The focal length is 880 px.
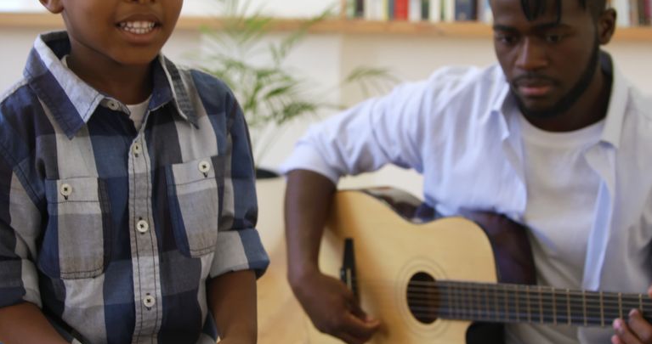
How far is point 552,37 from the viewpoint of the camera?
146cm

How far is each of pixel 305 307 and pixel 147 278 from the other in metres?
0.74

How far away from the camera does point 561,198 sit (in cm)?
157

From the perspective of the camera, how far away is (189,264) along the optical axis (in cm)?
111

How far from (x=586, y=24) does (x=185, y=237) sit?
78 cm

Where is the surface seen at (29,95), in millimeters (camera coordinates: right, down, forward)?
(-358, -92, 1060)

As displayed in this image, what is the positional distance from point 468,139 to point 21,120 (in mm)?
892

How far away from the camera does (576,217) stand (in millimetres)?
1549

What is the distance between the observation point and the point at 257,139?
3.77 meters

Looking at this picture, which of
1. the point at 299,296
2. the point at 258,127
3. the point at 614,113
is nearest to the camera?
the point at 614,113

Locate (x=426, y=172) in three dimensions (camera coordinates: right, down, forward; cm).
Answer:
(20, 0, 174)

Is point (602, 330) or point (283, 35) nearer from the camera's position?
point (602, 330)

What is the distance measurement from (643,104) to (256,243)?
772 millimetres

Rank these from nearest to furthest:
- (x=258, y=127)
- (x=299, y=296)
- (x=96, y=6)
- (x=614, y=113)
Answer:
(x=96, y=6), (x=614, y=113), (x=299, y=296), (x=258, y=127)

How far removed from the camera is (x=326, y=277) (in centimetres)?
178

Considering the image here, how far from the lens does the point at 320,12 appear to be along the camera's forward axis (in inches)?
153

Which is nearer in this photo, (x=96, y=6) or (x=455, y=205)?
(x=96, y=6)

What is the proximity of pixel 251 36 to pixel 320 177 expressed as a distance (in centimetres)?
213

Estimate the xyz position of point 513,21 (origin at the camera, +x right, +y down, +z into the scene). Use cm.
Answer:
(31, -25, 147)

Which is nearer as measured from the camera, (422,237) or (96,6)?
(96,6)

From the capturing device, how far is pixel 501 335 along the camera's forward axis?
1.64 m

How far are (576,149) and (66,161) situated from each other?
899 mm

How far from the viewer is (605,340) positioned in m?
1.55
